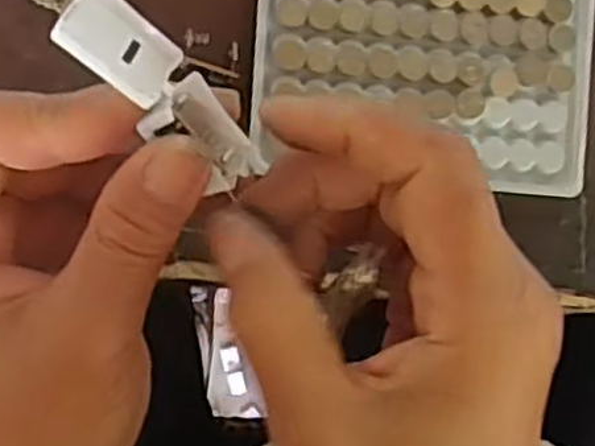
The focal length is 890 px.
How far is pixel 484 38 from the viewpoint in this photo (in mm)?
341

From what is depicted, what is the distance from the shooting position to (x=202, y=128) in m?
0.226

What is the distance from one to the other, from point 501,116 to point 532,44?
3.0 centimetres

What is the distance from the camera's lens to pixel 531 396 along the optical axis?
205 mm

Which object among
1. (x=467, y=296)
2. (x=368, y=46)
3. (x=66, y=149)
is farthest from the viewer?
(x=368, y=46)

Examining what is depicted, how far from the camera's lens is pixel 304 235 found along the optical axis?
0.234 m

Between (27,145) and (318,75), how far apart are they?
14.5 cm

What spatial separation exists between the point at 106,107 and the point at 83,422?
0.253 feet

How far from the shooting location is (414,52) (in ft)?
1.119

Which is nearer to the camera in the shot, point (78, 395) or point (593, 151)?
point (78, 395)

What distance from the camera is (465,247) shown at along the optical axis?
0.192 meters

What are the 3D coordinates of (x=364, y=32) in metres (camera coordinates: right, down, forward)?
(0.025, -0.071, 0.336)

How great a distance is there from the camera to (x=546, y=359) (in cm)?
20.6

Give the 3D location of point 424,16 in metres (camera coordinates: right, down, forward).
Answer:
(0.048, -0.078, 0.340)

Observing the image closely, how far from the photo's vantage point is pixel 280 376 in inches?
8.19

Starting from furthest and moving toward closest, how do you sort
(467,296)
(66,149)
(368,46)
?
1. (368,46)
2. (66,149)
3. (467,296)

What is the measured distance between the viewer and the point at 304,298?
0.698ft

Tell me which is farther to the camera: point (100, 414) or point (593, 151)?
point (593, 151)

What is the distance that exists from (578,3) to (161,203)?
0.211m

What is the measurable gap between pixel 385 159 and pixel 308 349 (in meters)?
0.049

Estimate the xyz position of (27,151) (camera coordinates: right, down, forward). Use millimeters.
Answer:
(-63, -17, 214)

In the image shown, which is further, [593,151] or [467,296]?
[593,151]

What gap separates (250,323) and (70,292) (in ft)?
0.144
